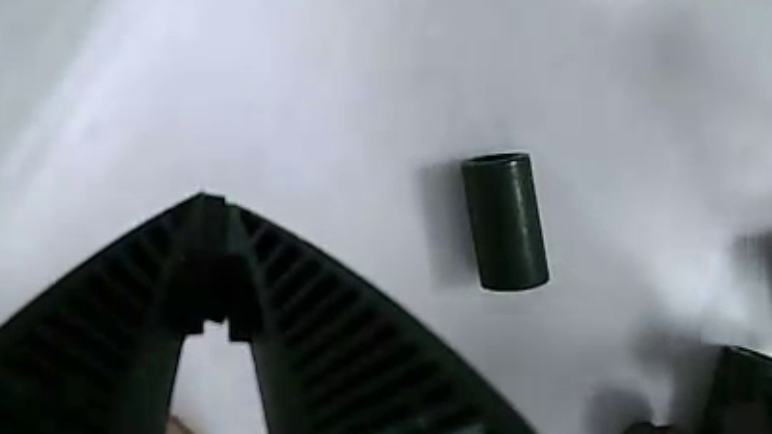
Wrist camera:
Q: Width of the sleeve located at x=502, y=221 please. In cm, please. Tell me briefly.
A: A gripper closing on the sleeve located at x=502, y=221 needs an opening of about 1.7 cm.
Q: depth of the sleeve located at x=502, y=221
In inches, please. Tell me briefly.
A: In this image, the depth of the sleeve located at x=502, y=221 is roughly 8.7 in.
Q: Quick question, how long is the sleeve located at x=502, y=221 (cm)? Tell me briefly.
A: Judging from the image, the sleeve located at x=502, y=221 is about 3.6 cm long.
